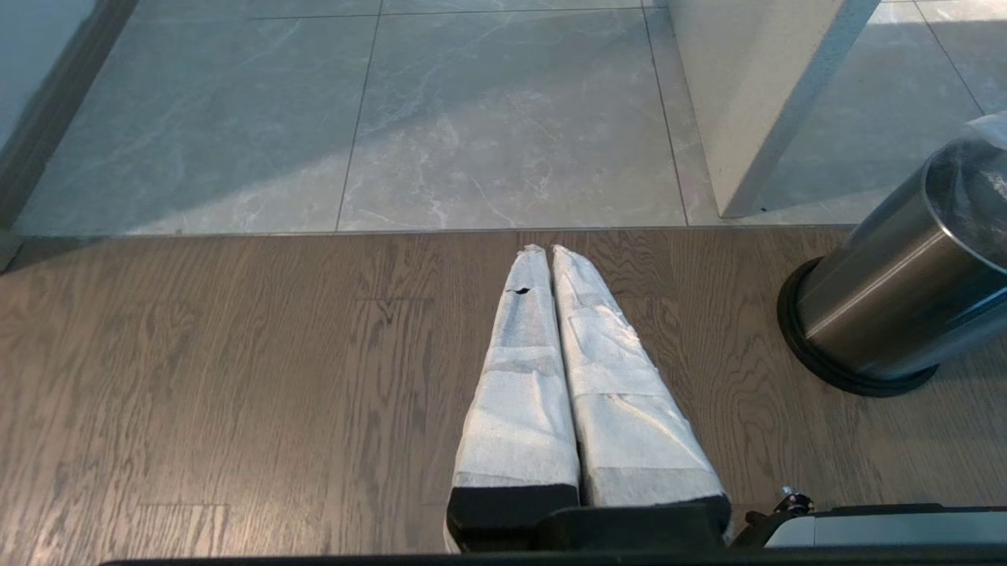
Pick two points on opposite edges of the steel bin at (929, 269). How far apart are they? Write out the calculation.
True size ≈ 18.1 cm
Opposite edges: (877, 207), (987, 337)
Apparent size = √((987 - 877)² + (337 - 207)²) = 170 px
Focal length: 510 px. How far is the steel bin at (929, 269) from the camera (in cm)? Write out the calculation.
Distance from the camera = focal length × true size / apparent size = 510 × 18.1 / 170 = 54.3 cm
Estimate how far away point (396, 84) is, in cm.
106.2
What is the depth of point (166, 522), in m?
0.68
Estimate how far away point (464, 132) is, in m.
0.99
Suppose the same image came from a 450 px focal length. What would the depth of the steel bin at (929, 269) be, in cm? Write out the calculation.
Distance from the camera = focal length × true size / apparent size = 450 × 18.1 / 170 = 47.9 cm
